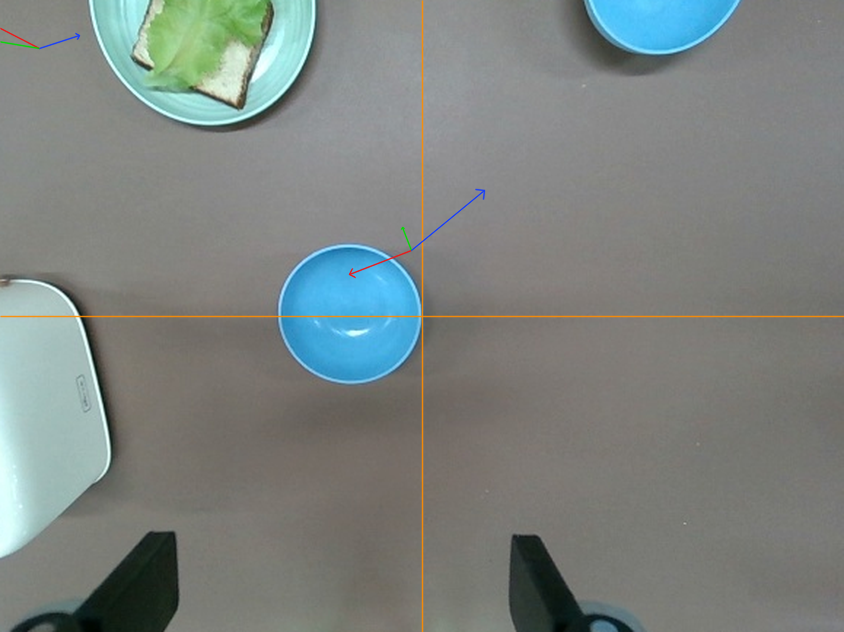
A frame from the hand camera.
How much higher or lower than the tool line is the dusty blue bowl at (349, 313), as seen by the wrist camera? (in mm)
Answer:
47 up
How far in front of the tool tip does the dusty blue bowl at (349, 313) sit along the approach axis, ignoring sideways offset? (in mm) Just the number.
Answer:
410
